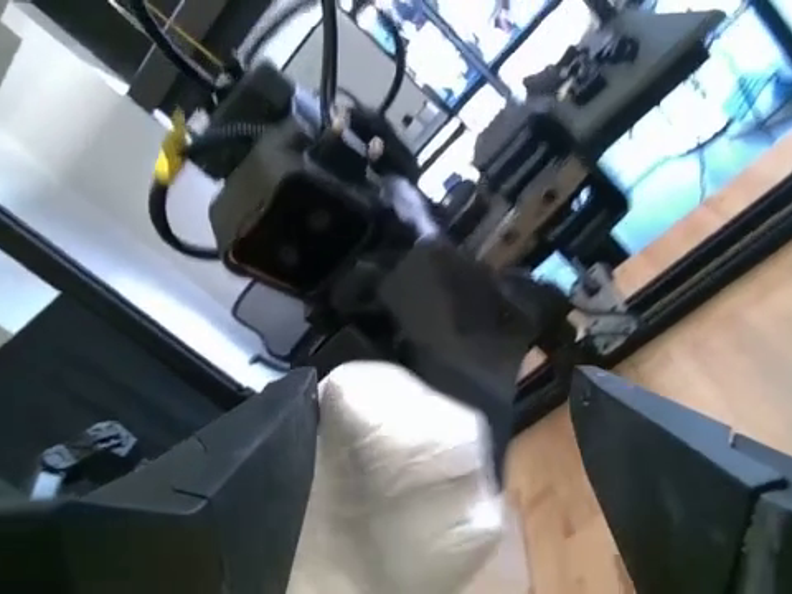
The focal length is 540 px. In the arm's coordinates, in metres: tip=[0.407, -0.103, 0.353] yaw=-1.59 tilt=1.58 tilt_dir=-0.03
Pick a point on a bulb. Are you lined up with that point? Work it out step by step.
Bulb: at (393, 471)
Going straight down, the gripper lands: below the image
Gap right in the image ≈ -0.019 m
Gap up in the image ≈ -0.007 m (measured in the arm's xy plane; from this camera angle, the point appears above the landing spot)
Image right, in the arm's axes = (cos(yaw), sin(yaw)) = (cos(-1.59), sin(-1.59)) = (-0.019, -1.000)
Image up, in the arm's axes = (-sin(yaw), cos(yaw)) = (1.000, -0.019)
Move = gap right × image right + gap up × image up = -0.019 × (-0.019, -1.000) + (-0.007) × (1.000, -0.019) = (-0.007, 0.019) m
Goal = tip + move = (0.407, -0.103) + (-0.007, 0.019) = (0.400, -0.084) m
Distance to move = √((-0.007)² + 0.019²) = 0.02025 m
Lined up (within 0.02 m)? 0.02025 ≥ 0.02, so no
